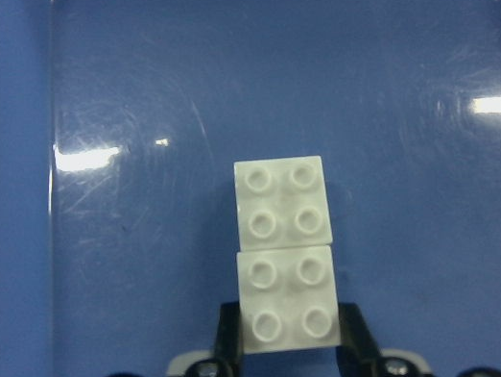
dist the block at (280, 194) to the blue tray at (121, 69): 92 mm.
the block at (280, 194) physical width: 32 mm.
the blue tray camera range: 193 mm.
sensor-to-block at (280, 194) distance: 158 mm.
